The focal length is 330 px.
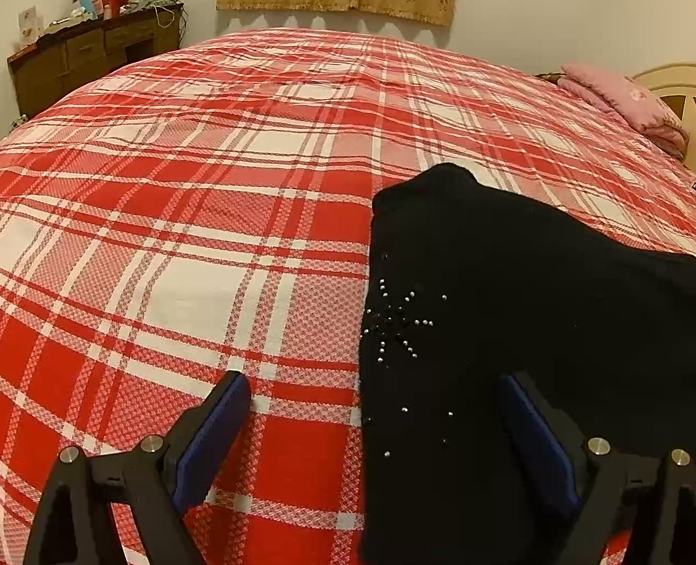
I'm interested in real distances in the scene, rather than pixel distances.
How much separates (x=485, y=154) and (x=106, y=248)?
31.8 centimetres

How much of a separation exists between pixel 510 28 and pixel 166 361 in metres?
2.43

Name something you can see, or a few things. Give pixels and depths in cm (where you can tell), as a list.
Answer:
- pink folded blanket (623, 104): 75.2 cm
- black pants (531, 319): 11.2 cm
- brown dresser (89, 55)

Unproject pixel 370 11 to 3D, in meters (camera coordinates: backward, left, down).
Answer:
(-1.537, -0.100, -1.672)

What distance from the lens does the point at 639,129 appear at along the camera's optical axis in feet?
2.34

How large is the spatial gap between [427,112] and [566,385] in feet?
1.12

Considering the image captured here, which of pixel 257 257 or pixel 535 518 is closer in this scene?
pixel 535 518

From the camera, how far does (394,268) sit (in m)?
0.12

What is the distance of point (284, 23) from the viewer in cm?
167.4

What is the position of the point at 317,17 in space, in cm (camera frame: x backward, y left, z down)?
(-163.7, 23.5, -170.8)

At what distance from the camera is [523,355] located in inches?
4.18

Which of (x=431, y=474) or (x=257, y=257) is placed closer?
(x=431, y=474)

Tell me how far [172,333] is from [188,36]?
262.6 cm

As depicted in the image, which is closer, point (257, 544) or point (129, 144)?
point (257, 544)

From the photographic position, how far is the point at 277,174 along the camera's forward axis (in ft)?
0.70

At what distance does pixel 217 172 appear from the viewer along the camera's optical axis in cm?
21.0

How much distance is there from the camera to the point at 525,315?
113 mm

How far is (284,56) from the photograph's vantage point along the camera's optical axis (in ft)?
1.73
